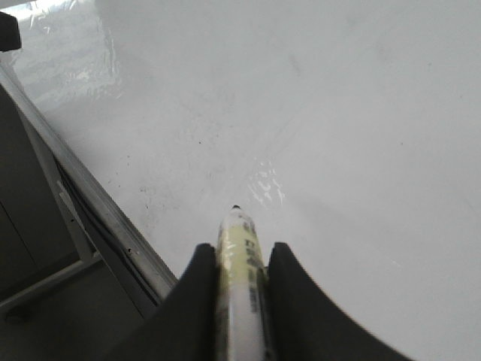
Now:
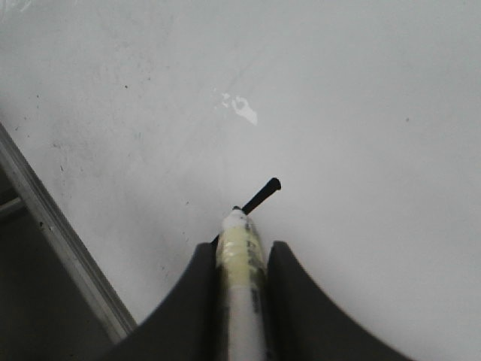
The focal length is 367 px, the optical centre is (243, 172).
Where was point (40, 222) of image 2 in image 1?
[129, 249]
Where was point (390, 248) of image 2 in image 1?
[403, 232]
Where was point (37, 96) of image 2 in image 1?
[128, 156]
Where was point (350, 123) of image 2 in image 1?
[365, 150]
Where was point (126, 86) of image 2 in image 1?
[200, 142]
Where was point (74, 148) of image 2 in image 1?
[157, 190]
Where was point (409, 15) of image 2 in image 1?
[396, 80]
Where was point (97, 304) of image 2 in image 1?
hidden
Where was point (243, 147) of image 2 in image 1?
[289, 175]
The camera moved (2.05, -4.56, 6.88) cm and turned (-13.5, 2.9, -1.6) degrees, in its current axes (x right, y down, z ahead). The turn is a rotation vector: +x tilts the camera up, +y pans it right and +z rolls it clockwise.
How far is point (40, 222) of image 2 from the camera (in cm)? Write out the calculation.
Match in image 1: (129, 249)
Lens distortion: small
Without the rotation = (129, 249) rotated by (13.5, -2.9, 1.6) degrees = (110, 159)
Parallax in x = 110 - 40 = 70 px
Pixels from centre = 110 - 243 = -133 px
Depth = (focal length × move right - pixels from centre × move ahead) / parallax = (367 × 2.05 - (-133) × 6.88) / 70 = (752.35 - (-915.04)) / 70 = 1667.39 / 70 = 23.8 cm
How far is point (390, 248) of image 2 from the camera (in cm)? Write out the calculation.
Match in image 1: (403, 232)
Lens distortion: small
Without the rotation = (403, 232) rotated by (13.5, -2.9, 1.6) degrees = (379, 149)
Parallax in y = 149 - 248 = -99 px
Pixels from centre = 149 - 172 = -23 px
Depth = (focal length × move down - pixels from centre × move ahead) / parallax = (367 × (-4.56) - (-23) × 6.88) / (-99) = (-1673.52 - (-158.24)) / (-99) = -1515.28 / (-99) = 15.3 cm
